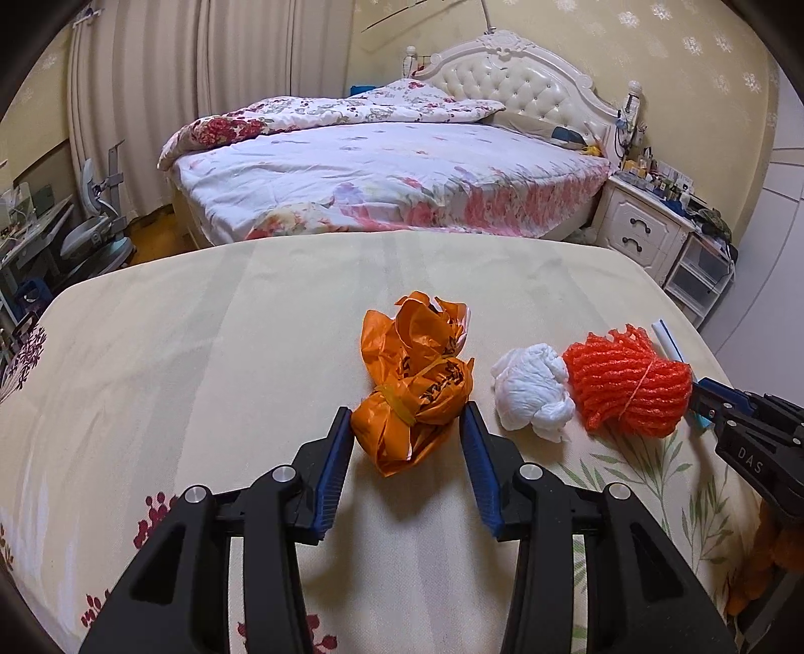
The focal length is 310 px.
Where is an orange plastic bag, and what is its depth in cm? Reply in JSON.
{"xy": [408, 352], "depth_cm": 11.6}
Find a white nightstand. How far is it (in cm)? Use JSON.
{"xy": [632, 223], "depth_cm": 118.4}
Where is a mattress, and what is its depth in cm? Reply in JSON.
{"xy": [169, 376], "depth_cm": 14.8}
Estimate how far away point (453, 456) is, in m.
0.14
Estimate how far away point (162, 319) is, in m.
0.18
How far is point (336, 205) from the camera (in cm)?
34.7
